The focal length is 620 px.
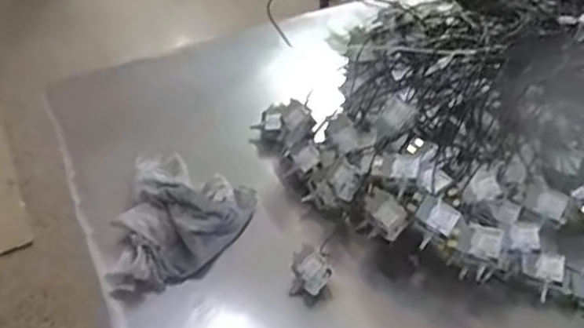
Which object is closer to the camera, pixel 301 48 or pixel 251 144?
pixel 251 144

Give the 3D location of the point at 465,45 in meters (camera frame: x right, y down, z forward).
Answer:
(0.247, -0.169, 0.889)

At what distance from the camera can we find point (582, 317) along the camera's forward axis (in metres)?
0.71

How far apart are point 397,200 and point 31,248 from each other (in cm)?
125.8

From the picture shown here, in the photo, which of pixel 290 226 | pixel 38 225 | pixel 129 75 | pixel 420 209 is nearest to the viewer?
pixel 420 209

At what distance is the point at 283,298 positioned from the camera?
705 millimetres

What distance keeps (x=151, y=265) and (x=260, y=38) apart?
1.925 ft

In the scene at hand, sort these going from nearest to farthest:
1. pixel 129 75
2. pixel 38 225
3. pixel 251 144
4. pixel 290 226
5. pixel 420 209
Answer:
1. pixel 420 209
2. pixel 290 226
3. pixel 251 144
4. pixel 129 75
5. pixel 38 225

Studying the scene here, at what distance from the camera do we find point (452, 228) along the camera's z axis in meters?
0.67

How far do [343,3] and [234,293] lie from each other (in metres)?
0.67

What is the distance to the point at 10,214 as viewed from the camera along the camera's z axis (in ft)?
5.60

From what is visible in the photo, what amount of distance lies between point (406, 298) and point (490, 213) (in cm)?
15.1

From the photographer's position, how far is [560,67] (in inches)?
33.32

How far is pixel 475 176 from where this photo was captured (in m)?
0.71

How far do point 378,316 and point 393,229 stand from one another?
0.10m

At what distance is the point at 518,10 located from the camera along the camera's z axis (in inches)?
34.21

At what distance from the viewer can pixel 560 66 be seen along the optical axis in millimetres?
847

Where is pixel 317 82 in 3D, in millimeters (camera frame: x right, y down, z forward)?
(48, -154, 1184)

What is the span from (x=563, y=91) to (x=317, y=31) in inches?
19.34

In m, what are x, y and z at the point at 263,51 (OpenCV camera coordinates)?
(-0.054, -0.211, 1.170)

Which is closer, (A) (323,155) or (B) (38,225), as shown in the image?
(A) (323,155)

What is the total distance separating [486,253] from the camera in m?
0.66

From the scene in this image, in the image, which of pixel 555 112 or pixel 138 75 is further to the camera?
pixel 138 75
